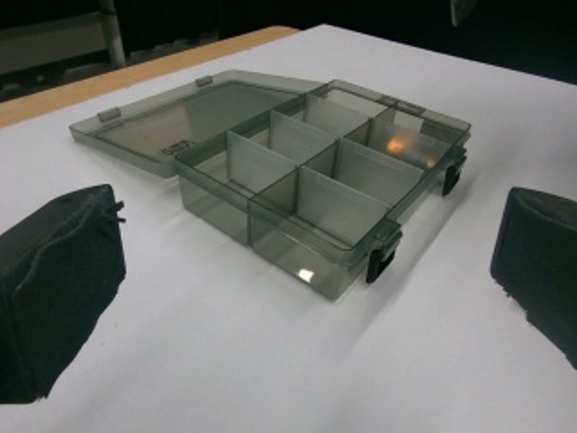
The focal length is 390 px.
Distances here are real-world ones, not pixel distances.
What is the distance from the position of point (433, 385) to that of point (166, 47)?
240.8 centimetres

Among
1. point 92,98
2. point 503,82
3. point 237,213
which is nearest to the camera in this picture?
point 237,213

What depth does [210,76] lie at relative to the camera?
0.441m

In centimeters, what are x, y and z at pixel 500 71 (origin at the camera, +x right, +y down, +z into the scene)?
(30.3, -20.8, 56.3)

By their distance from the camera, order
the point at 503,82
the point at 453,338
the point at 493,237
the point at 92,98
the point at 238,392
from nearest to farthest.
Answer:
the point at 238,392 < the point at 453,338 < the point at 493,237 < the point at 92,98 < the point at 503,82

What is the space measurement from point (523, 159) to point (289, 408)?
32.3 centimetres

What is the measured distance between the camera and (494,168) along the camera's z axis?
1.146 ft

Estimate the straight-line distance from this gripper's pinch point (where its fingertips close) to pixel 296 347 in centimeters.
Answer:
10.6

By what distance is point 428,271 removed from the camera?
9.65 inches

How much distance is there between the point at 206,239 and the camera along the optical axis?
25.1 cm

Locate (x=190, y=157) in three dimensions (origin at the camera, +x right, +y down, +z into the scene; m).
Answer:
(-0.063, -0.038, 0.251)

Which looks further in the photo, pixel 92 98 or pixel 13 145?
pixel 92 98

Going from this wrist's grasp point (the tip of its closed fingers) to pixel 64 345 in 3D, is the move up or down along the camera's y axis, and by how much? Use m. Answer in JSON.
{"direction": "down", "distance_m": 0.021}

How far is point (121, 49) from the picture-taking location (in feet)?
5.949

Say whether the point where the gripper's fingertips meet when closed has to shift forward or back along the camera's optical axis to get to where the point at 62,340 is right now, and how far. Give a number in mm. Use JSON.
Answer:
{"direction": "back", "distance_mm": 44}

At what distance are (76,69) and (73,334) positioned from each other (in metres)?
2.149

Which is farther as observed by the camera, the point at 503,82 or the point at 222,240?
the point at 503,82

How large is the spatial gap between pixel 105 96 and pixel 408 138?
1.006ft

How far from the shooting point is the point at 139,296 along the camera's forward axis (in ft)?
0.696

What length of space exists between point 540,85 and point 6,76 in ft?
6.428

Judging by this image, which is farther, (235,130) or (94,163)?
(94,163)

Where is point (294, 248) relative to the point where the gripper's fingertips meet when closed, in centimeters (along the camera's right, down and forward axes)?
(-0.4, 1.5, 10.5)

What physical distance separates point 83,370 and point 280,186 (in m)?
0.142

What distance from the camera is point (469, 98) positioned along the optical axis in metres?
0.473

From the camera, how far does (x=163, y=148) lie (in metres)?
0.319

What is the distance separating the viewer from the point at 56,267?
66 mm

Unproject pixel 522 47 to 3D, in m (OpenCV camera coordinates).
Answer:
(0.439, -0.317, 0.741)
